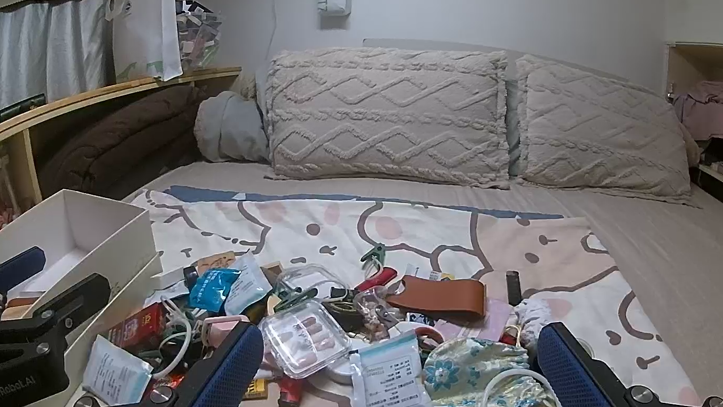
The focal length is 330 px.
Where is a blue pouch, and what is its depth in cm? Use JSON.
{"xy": [210, 291], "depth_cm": 33.7}
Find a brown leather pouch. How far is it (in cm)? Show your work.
Position in the image: (447, 300)
Edge pixels: (390, 295), (485, 301)
Apparent size = √((485 − 390)² + (301 − 295)²) = 95 px
Physical size ≈ 10.4 cm
Distance = focal length × physical size ÷ apparent size = 330 × 10.4 ÷ 95 = 36.1 cm
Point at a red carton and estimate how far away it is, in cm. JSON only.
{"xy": [137, 334], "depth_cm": 24.8}
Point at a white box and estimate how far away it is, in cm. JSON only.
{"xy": [128, 300], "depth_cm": 29.9}
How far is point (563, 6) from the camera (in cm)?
96.1
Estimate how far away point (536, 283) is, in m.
0.43
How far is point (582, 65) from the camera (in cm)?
107.1
